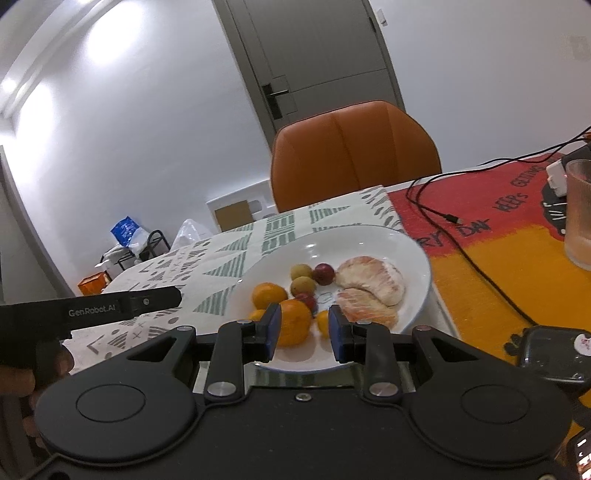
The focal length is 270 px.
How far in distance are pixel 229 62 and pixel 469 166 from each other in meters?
1.452

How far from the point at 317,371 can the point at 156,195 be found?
6.527 ft

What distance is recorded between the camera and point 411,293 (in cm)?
22.9

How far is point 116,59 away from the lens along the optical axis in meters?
1.282

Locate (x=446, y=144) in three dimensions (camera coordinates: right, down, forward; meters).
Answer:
(0.698, -0.485, 1.158)

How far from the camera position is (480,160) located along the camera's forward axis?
2.995 feet

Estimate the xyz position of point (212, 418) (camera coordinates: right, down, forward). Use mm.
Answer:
(-19, 36, 46)

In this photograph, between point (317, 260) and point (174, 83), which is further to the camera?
point (174, 83)

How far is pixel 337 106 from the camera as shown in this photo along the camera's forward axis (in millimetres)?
1514

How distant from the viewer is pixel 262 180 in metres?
1.745

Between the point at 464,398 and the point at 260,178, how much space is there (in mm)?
1783

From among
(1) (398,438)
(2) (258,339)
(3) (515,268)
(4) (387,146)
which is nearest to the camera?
(1) (398,438)

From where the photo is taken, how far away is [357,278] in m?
0.280

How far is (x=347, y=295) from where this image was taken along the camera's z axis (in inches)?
9.92

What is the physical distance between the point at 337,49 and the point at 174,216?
1581 millimetres

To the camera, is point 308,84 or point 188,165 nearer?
point 308,84

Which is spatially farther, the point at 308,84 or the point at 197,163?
the point at 197,163

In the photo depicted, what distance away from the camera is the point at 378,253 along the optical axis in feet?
0.978

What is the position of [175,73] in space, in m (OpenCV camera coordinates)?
(-0.831, -1.104, 1.389)

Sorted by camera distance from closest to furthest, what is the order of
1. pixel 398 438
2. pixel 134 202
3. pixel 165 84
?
pixel 398 438, pixel 165 84, pixel 134 202

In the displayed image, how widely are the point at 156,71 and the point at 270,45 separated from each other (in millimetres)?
784

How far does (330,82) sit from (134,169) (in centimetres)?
147.8

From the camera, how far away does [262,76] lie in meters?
1.428
